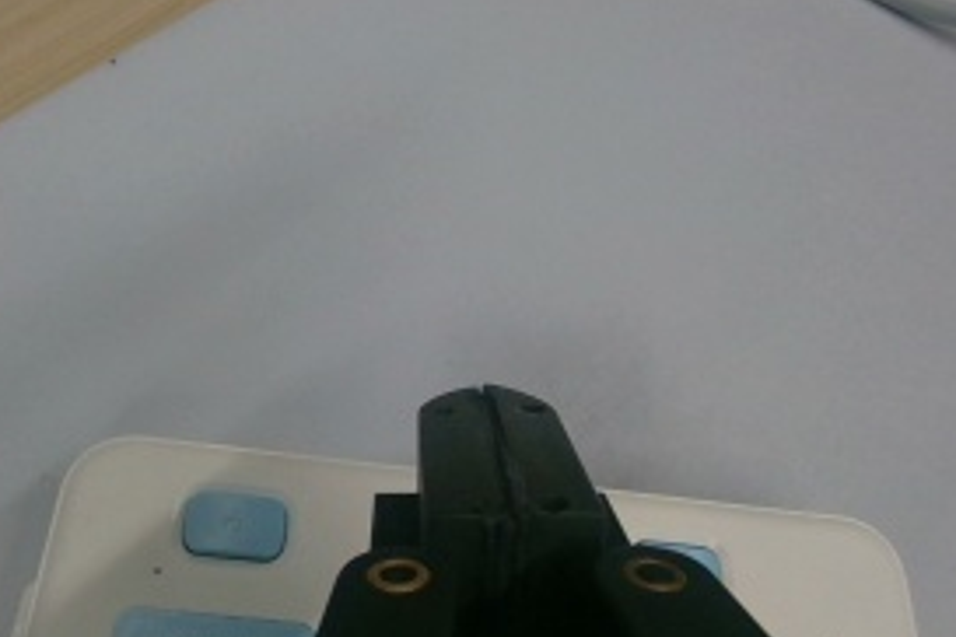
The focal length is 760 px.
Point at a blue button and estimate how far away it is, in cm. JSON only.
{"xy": [236, 523], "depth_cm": 13.6}
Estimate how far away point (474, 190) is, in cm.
21.2
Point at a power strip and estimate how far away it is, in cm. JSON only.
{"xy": [789, 568], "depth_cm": 15.2}
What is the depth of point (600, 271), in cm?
20.8
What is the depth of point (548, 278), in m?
0.20
